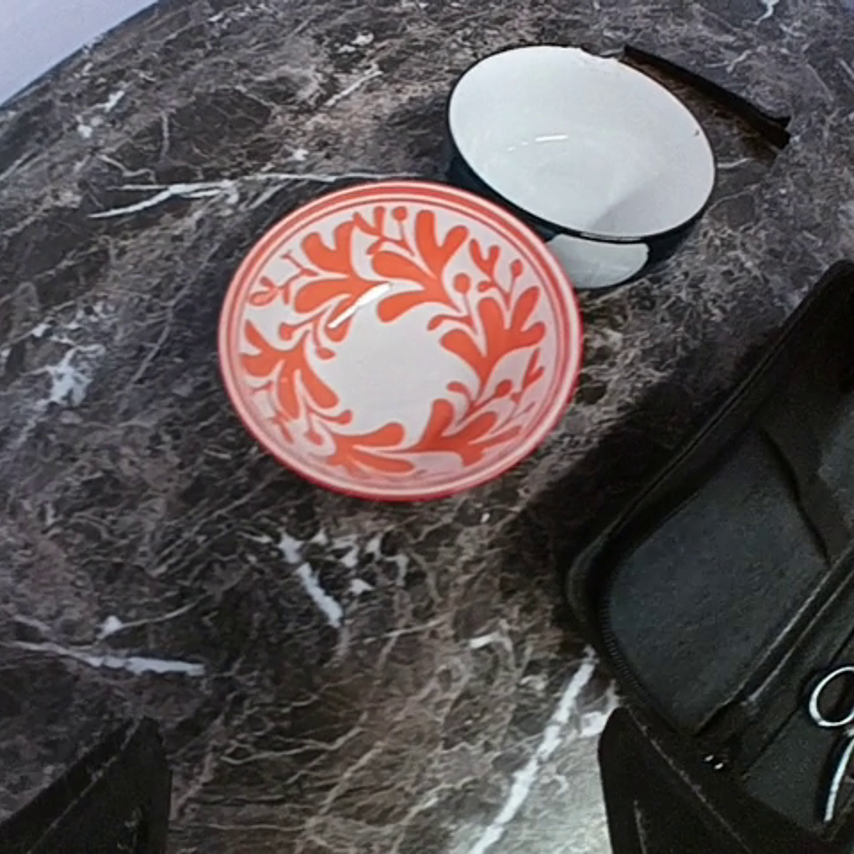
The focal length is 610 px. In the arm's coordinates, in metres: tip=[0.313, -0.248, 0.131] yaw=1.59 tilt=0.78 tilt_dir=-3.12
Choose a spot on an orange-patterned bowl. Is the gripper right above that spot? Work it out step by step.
Orange-patterned bowl: at (401, 330)
Where the gripper would land: (389, 700)
Offset right in the image ≈ 0.009 m
Offset up in the image ≈ 0.137 m
Image right, in the arm's axes = (cos(yaw), sin(yaw)) = (cos(1.59), sin(1.59)) = (-0.019, 1.000)
Image up, in the arm's axes = (-sin(yaw), cos(yaw)) = (-1.000, -0.019)
Move = offset right × image right + offset up × image up = 0.009 × (-0.019, 1.000) + 0.137 × (-1.000, -0.019) = (-0.137, 0.006) m
Target = tip + move = (0.313, -0.248) + (-0.137, 0.006) = (0.176, -0.242) m
Distance to move = √((-0.137)² + 0.006²) = 0.137 m
Lined up (within 0.02 m)? 0.137 ≥ 0.02, so no
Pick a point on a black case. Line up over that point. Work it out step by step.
Black case: at (776, 561)
Where the gripper would land: (389, 700)
Offset right in the image ≈ 0.150 m
Offset up in the image ≈ 0.037 m
Image right, in the arm's axes = (cos(yaw), sin(yaw)) = (cos(1.59), sin(1.59)) = (-0.019, 1.000)
Image up, in the arm's axes = (-sin(yaw), cos(yaw)) = (-1.000, -0.019)
Move = offset right × image right + offset up × image up = 0.150 × (-0.019, 1.000) + 0.037 × (-1.000, -0.019) = (-0.040, 0.149) m
Target = tip + move = (0.313, -0.248) + (-0.040, 0.149) = (0.273, -0.099) m
Distance to move = √((-0.040)² + 0.149²) = 0.154 m
Lined up to begin with (within 0.02 m)? 0.154 ≥ 0.02, so no
